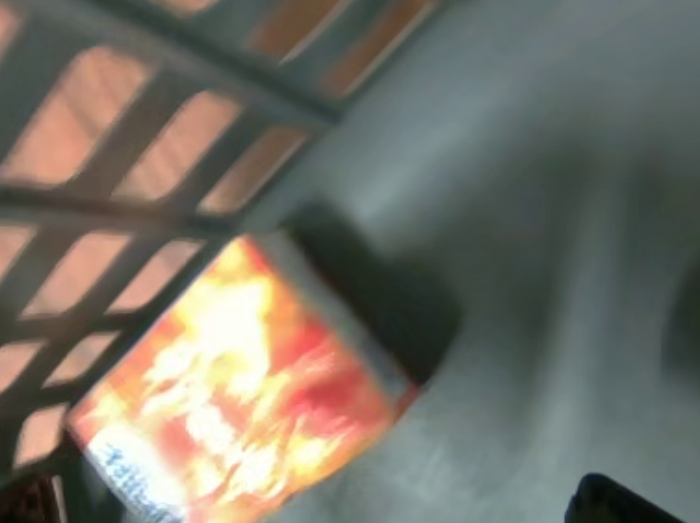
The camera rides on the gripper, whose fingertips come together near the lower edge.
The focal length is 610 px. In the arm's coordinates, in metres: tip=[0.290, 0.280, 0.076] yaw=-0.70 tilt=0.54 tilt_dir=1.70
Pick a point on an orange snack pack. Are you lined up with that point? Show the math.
Orange snack pack: at (257, 388)
Where the gripper would land: (366, 444)
Error right in the picture ≈ -0.025 m
Error up in the picture ≈ 0.009 m
Picture right, in the arm's axes = (cos(yaw), sin(yaw)) = (cos(-0.70), sin(-0.70)) = (0.765, -0.644)
Picture up, in the arm's axes = (-sin(yaw), cos(yaw)) = (0.644, 0.765)
Move = error right · picture right + error up · picture up = -0.025 · (0.765, -0.644) + 0.009 · (0.644, 0.765) = (-0.013, 0.023) m
New position = tip + move = (0.290, 0.280) + (-0.013, 0.023) = (0.277, 0.303) m
Distance to move = √((-0.013)² + 0.023²) = 0.026 m
Lined up (within 0.02 m)? 0.026 ≥ 0.02, so no
